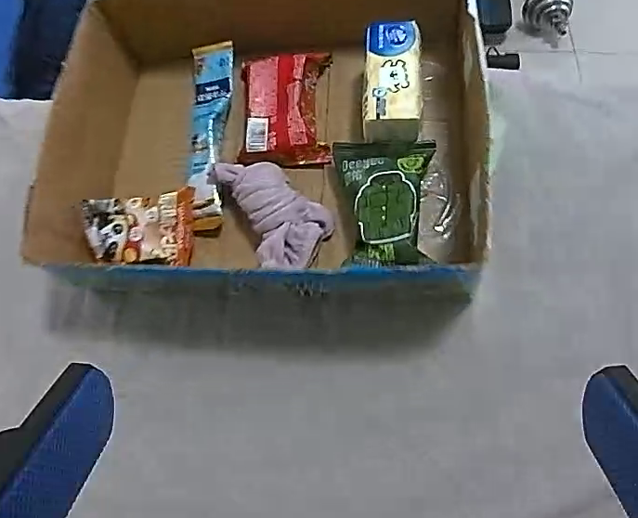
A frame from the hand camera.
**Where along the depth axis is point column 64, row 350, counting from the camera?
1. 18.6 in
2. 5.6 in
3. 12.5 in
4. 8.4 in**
1.

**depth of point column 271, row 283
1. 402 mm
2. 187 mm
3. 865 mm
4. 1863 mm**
1.

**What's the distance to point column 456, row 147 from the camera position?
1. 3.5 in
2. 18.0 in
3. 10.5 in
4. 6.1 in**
2.

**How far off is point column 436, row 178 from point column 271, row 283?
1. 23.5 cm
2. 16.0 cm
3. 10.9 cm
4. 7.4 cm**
2.

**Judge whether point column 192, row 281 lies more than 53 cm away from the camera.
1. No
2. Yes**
1.

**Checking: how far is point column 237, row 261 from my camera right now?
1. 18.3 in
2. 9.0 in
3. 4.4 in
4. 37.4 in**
1.

